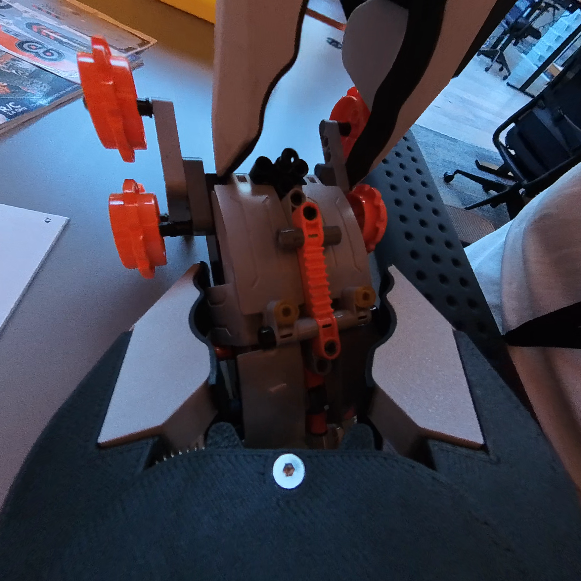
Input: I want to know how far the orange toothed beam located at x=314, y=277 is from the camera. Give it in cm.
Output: ~9.4 centimeters
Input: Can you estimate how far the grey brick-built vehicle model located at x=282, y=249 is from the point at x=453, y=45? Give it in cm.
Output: ~9.7 centimeters
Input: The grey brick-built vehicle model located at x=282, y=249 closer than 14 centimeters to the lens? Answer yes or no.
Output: yes
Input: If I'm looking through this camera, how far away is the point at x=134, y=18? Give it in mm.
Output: ~305 millimeters
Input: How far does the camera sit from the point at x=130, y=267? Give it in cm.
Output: ~11.0 centimeters
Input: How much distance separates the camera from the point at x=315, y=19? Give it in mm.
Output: ~492 millimeters
